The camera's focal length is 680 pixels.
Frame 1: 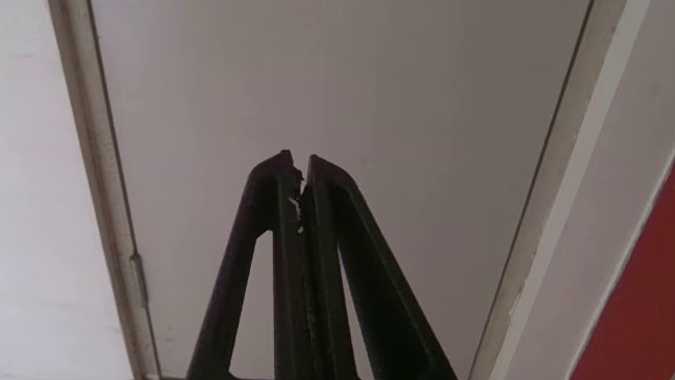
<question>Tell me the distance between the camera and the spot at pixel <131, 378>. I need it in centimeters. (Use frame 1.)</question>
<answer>104.4</answer>
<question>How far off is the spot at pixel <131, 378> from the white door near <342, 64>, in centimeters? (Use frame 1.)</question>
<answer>63.1</answer>
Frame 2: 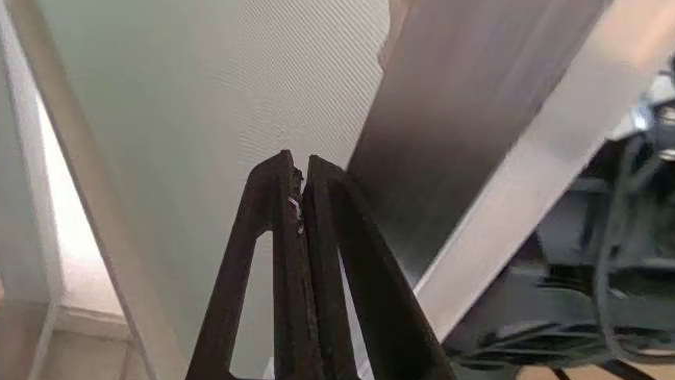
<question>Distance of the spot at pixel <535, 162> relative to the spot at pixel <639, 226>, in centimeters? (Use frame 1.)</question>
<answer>14.2</answer>
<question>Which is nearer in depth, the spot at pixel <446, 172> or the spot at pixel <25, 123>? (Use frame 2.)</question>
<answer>spot at pixel <446, 172></answer>
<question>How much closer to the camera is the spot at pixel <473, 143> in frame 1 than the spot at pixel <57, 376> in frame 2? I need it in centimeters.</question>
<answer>46.4</answer>
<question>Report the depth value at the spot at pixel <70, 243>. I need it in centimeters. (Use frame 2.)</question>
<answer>103.4</answer>
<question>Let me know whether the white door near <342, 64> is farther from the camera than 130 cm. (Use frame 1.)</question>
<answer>no</answer>
